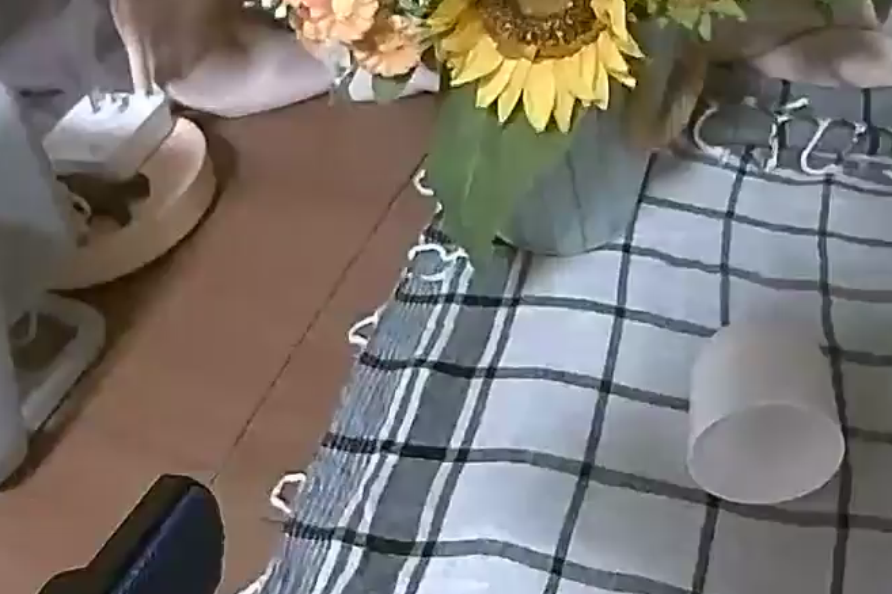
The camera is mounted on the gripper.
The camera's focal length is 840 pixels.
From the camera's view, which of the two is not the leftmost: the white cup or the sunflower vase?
the white cup
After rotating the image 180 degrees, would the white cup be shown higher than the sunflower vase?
yes
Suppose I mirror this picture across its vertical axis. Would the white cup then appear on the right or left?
left
